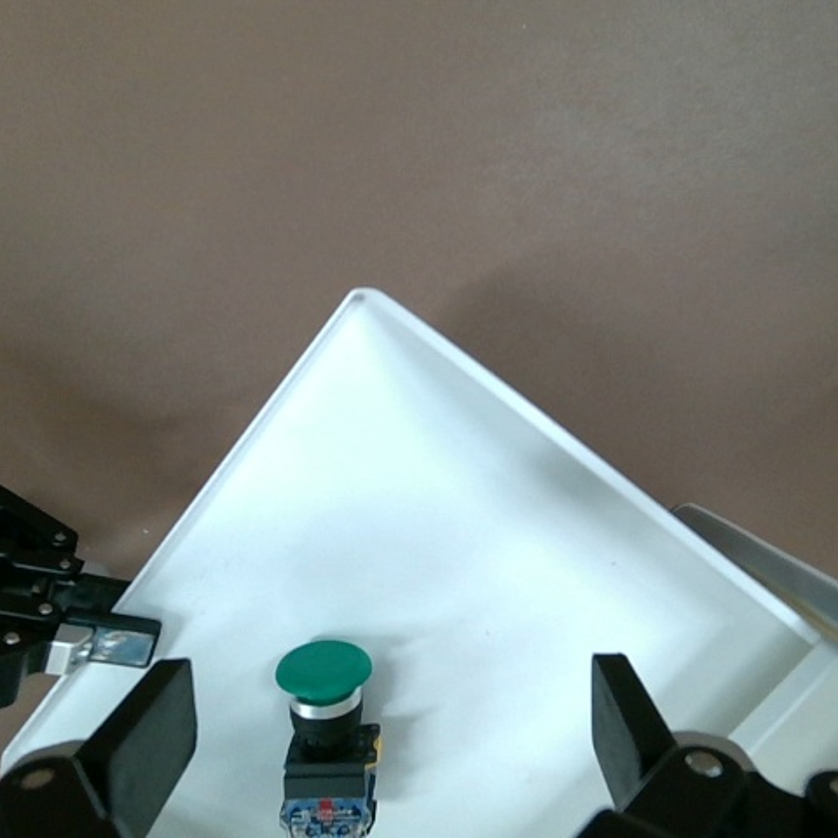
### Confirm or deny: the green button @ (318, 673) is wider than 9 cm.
no

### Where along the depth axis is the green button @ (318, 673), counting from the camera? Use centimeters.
26.1 cm

